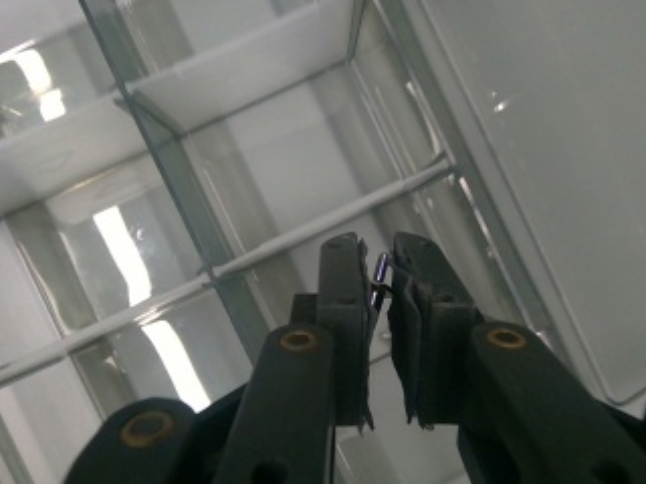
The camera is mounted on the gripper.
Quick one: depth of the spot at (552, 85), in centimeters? 14.2 centimeters from the camera.
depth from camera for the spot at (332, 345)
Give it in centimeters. 6.9 centimeters from the camera.
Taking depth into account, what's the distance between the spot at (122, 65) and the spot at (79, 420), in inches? The distance is about 4.6 inches.
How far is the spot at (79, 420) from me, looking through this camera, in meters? Somewhere near 0.146 meters.
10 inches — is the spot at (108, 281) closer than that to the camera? Yes
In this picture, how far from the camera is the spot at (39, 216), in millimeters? Roughly 144 millimeters.
